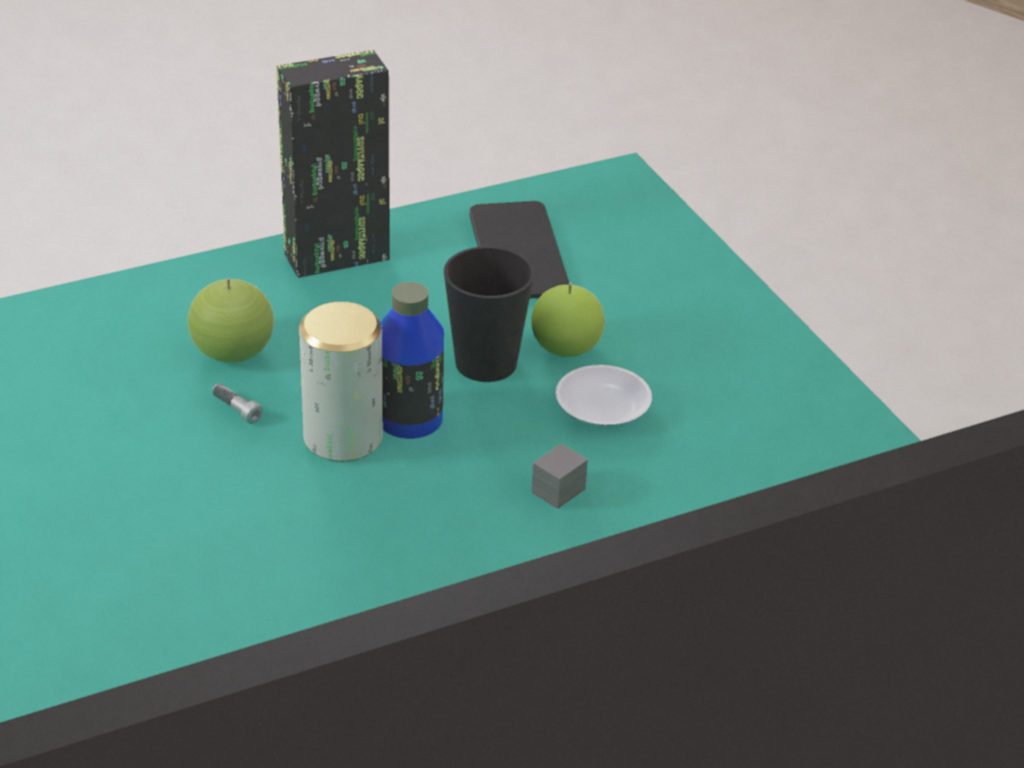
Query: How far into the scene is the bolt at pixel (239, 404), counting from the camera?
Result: 5.6 feet
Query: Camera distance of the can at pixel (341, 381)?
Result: 5.3 feet
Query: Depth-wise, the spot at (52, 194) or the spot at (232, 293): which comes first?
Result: The spot at (232, 293)
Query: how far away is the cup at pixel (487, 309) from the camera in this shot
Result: 5.6 feet
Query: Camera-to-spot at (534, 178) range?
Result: 6.7 feet
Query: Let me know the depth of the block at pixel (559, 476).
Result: 5.3 feet
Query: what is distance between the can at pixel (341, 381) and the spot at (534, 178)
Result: 1.6 feet
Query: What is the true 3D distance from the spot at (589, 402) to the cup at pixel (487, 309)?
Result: 0.4 feet
